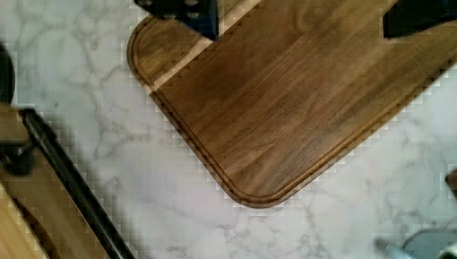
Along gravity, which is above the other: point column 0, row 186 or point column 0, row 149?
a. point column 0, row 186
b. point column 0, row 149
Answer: a. point column 0, row 186
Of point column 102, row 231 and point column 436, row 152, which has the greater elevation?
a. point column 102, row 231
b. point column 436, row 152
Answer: a. point column 102, row 231
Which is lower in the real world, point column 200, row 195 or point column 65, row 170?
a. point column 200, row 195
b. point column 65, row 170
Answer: a. point column 200, row 195
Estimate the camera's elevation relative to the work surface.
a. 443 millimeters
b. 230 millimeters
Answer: a. 443 millimeters
